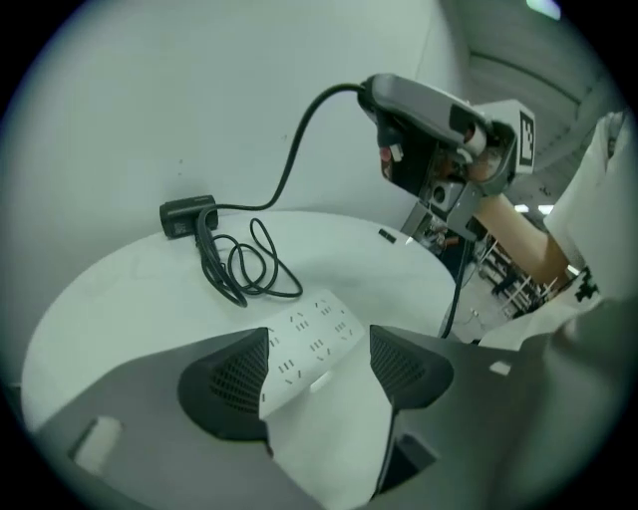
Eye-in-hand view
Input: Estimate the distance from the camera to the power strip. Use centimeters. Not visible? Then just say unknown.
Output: 16.1 cm
